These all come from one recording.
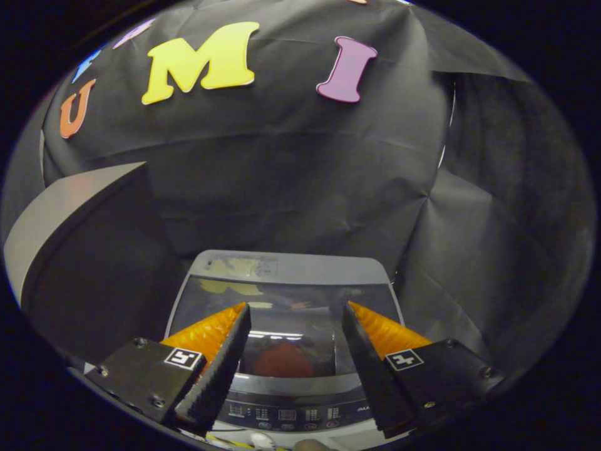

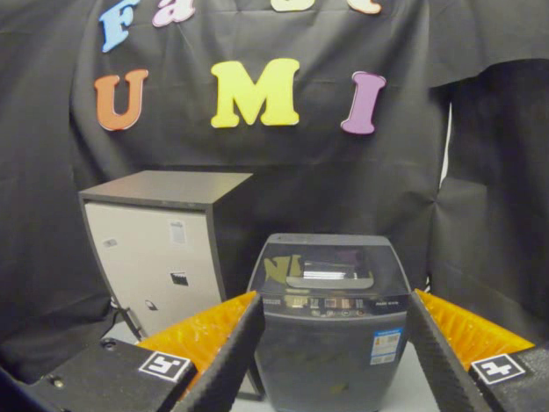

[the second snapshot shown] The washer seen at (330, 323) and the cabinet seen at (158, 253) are 41 cm apart.
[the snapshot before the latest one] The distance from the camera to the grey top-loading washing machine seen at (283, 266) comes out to 32 cm.
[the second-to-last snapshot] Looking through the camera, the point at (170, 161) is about 50 cm away.
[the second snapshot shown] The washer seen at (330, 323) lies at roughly 55 cm from the camera.
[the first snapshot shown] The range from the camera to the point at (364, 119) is 50 cm.
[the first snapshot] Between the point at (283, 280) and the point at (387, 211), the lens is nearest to the point at (283, 280).
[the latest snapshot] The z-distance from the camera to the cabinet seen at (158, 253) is 59 cm.
